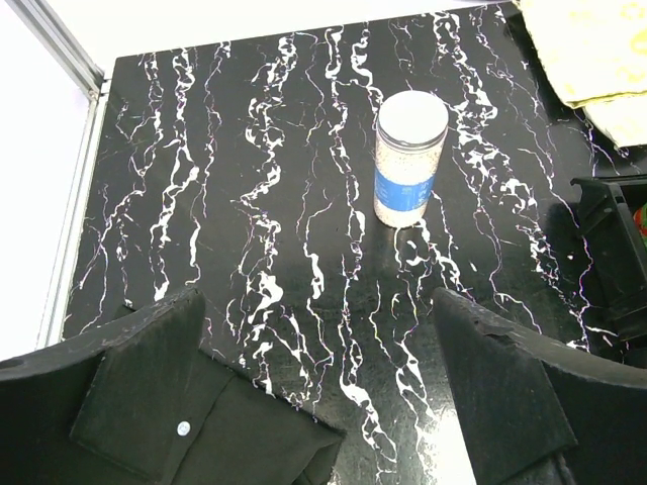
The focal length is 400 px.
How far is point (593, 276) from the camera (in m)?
0.404
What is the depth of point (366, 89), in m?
0.538
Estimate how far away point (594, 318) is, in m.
0.387
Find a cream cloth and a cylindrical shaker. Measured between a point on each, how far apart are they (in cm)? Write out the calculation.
Cream cloth: at (589, 42), depth ≈ 50.7 cm
Cylindrical shaker: at (414, 116), depth ≈ 32.2 cm
Offset across the image ≈ 31.4 cm
Depth offset = 50.7 − 32.2 = 18.5 cm
Total distance = √(offset across the image² + depth offset²) = √(31.4² + 18.5²) = 36.4 cm
